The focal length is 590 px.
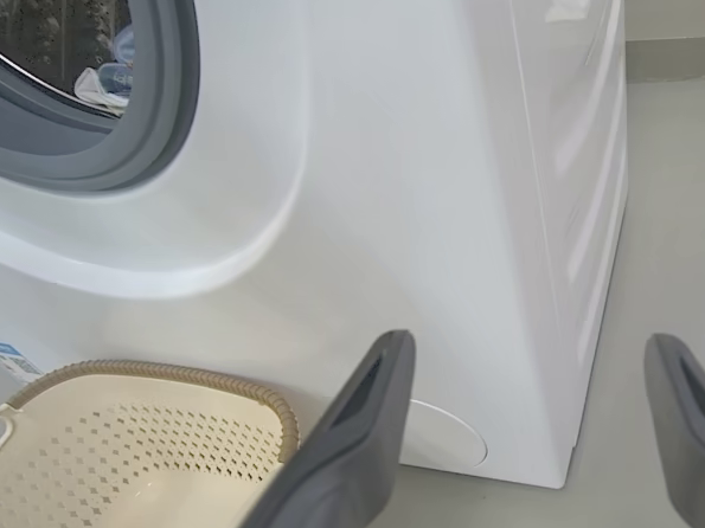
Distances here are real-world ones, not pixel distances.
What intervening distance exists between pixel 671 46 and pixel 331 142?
0.74 meters

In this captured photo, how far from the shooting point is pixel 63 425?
0.56 metres

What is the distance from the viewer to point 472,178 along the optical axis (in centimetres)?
24.2

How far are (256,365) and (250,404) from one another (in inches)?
1.25

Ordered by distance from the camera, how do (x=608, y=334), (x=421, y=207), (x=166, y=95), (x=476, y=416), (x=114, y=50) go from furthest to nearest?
(x=608, y=334)
(x=114, y=50)
(x=476, y=416)
(x=166, y=95)
(x=421, y=207)

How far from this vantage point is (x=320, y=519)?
6.7 cm

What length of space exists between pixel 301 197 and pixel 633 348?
0.36 m

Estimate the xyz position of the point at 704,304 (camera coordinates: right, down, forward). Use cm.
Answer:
(33.6, 4.1, 50.1)

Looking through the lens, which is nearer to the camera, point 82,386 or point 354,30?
point 354,30

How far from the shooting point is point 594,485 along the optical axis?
423 mm

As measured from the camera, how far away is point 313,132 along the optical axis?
265 millimetres

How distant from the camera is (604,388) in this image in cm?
48.0

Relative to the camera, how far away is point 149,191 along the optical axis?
379 millimetres

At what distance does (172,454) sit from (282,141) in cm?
38.1

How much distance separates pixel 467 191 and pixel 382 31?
0.07m

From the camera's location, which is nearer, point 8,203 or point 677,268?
point 8,203

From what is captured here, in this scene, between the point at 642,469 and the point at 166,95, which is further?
the point at 642,469

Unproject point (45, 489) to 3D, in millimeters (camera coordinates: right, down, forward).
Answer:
(-246, 186, 554)

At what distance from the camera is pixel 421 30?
20.6 cm

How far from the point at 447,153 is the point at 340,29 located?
0.06 meters

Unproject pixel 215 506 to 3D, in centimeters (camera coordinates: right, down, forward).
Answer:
(-11.3, 20.9, 54.9)

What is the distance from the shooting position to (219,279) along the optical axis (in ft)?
1.26

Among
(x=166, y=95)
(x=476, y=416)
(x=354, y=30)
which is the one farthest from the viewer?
(x=476, y=416)
